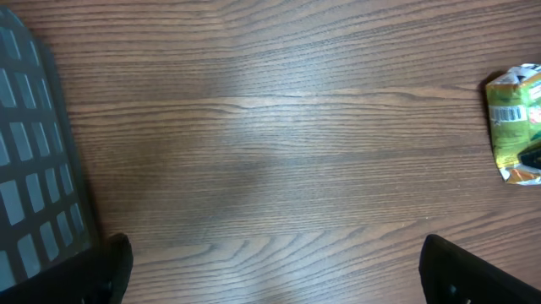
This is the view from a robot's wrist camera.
1. Tool tip moves 5 inches along its heading. Still short of the green packet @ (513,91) afterwards?
yes
2. How far must the end effector move forward until its tips are level with the barcode @ (508,114) in inches? Leave out the unit.
8.9
3. Which way should the end effector shift to line up with the barcode @ (508,114), left or right?
right
